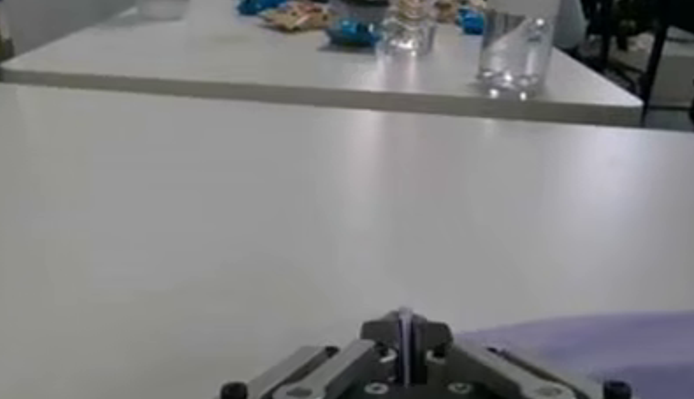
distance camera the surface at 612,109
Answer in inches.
20.6 in
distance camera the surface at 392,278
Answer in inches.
10.3 in
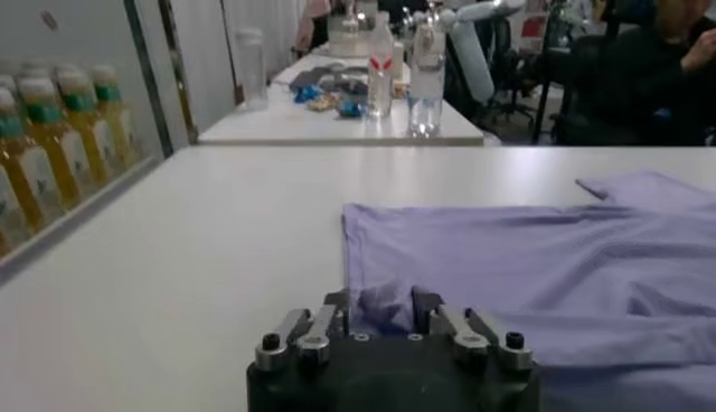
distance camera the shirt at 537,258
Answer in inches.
14.9 in
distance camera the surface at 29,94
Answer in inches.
21.5 in
